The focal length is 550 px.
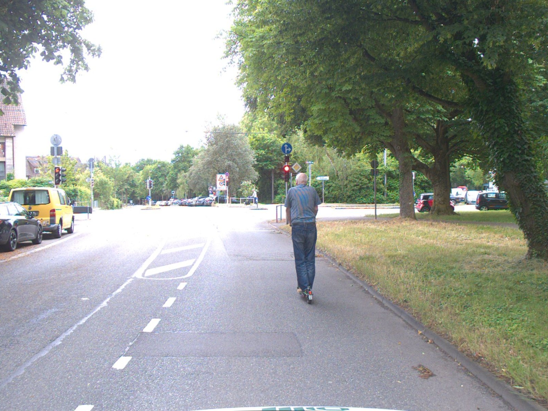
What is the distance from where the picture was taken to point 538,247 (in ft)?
32.0

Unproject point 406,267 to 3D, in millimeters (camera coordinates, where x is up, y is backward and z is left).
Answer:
(-1089, -10215, -2445)

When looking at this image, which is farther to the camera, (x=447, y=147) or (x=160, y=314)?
(x=447, y=147)

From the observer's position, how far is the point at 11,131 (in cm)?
5895

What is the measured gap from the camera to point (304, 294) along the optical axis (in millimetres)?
8380

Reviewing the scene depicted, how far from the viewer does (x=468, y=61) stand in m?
9.50

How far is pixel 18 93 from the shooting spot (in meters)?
13.4

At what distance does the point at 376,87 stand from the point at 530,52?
3.35 metres

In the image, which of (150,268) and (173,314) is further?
(150,268)

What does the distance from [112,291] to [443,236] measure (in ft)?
31.5

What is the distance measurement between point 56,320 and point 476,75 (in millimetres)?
7539

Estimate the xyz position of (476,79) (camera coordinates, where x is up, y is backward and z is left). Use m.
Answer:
(2.07, -9.54, -3.51)

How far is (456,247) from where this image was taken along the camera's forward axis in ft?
41.2

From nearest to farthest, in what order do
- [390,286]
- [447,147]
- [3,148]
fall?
[390,286] → [447,147] → [3,148]

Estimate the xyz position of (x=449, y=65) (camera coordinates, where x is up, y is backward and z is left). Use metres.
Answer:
(2.26, -9.39, -2.99)

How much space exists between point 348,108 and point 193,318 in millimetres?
17443

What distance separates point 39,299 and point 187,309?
2.51 meters

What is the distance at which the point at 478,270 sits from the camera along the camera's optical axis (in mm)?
9271

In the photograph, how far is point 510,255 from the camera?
11.0m

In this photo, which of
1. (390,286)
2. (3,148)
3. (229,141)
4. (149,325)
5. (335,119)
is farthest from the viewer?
(229,141)

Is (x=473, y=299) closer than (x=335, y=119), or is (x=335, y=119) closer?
(x=473, y=299)

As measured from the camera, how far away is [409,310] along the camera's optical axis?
7.45 m

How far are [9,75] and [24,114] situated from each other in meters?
53.4
